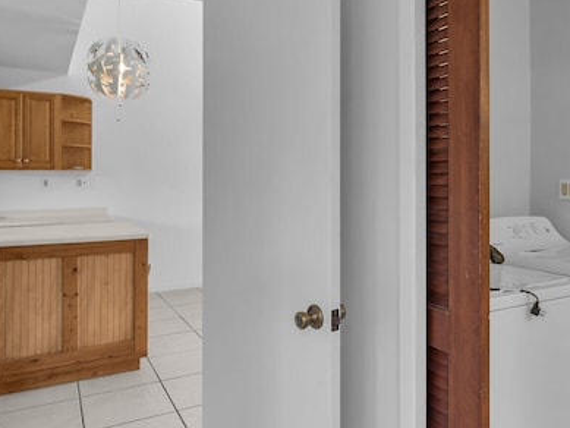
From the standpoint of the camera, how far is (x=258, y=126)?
1.54m

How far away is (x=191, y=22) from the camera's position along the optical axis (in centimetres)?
590

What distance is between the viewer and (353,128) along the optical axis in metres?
1.45

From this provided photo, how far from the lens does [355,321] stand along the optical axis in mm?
1475

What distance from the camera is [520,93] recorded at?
8.49 ft

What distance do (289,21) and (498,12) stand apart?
5.68 feet

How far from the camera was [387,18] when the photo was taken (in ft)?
4.19

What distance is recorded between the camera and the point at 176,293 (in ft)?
19.3

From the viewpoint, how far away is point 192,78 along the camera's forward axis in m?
6.03

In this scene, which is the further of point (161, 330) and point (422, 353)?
point (161, 330)

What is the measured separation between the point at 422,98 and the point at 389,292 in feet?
1.78

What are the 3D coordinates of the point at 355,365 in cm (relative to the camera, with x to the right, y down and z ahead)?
(22, 46, 148)

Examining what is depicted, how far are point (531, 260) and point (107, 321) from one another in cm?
284

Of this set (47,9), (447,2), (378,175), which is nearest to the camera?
(447,2)

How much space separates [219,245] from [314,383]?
0.68m

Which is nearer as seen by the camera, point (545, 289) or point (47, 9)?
point (545, 289)

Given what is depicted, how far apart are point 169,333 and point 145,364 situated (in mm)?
687

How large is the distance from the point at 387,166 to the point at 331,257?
30cm

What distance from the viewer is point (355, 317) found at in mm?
1475

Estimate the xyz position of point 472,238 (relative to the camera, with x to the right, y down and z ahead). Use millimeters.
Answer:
(452, 58, 1111)

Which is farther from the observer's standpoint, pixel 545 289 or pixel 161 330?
pixel 161 330

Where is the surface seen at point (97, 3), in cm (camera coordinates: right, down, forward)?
(-209, -237, 535)

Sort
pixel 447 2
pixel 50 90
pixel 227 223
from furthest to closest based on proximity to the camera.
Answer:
pixel 50 90, pixel 227 223, pixel 447 2
